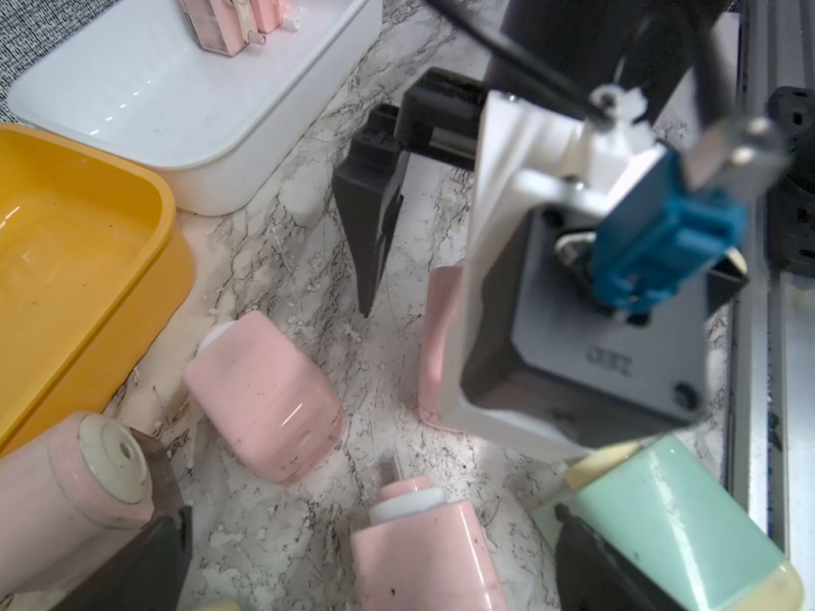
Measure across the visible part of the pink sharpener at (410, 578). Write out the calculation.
Physical size ≈ 5.2 cm
Edges: (357, 590), (492, 560)
Size in pixels = √((492 - 357)² + (590 - 560)²) = 138 px
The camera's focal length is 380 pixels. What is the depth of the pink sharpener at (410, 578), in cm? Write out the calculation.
Depth = focal length × physical size / size in pixels = 380 × 5.2 / 138 = 14.3 cm
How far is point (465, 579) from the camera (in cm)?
14.0
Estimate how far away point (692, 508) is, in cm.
14.6
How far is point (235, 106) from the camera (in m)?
0.407
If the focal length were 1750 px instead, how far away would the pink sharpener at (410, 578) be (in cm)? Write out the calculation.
Depth = focal length × physical size / size in pixels = 1750 × 5.2 / 138 = 65.9 cm
